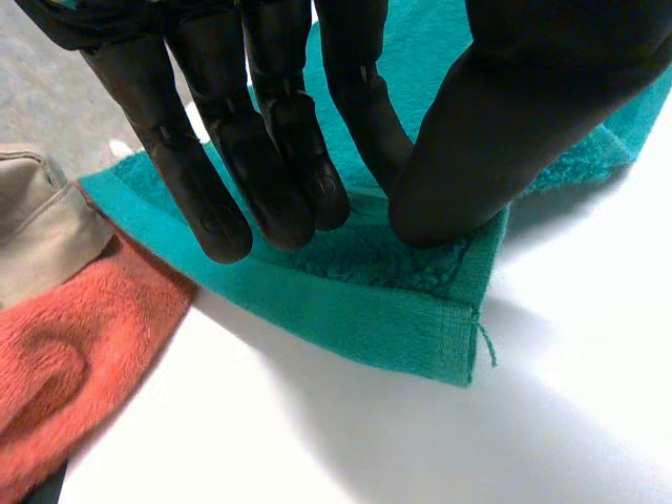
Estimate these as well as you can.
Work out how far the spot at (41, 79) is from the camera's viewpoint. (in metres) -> Close to 0.54 metres.
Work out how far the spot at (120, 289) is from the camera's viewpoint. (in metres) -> Close to 0.22 metres.
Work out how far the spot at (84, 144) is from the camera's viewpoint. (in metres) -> Close to 0.58 metres.
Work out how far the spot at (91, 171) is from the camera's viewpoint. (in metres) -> Close to 0.60 metres.
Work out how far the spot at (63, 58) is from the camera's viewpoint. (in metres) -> Close to 0.54 metres.
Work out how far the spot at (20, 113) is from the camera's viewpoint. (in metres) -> Close to 0.53 metres.
